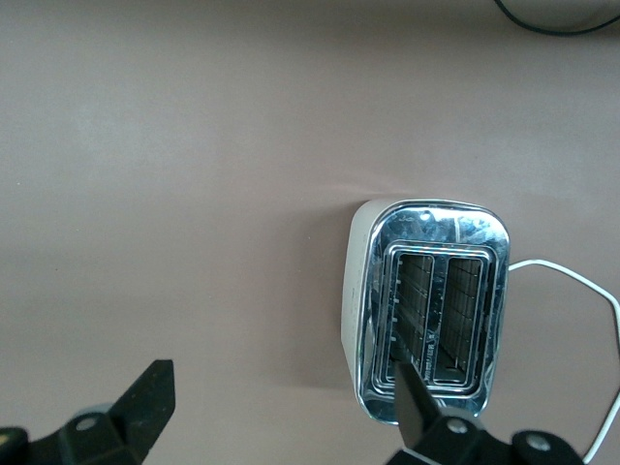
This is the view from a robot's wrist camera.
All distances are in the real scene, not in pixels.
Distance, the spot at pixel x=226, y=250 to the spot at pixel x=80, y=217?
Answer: About 22.0 cm.
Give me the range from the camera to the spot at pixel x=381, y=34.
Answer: About 53.5 cm.
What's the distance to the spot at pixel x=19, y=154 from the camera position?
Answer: About 53.9 cm.
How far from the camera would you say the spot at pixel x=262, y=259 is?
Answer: About 56.6 cm.
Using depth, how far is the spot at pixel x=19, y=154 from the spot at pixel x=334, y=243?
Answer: About 47.7 cm.
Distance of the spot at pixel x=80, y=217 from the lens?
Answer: About 55.1 cm.
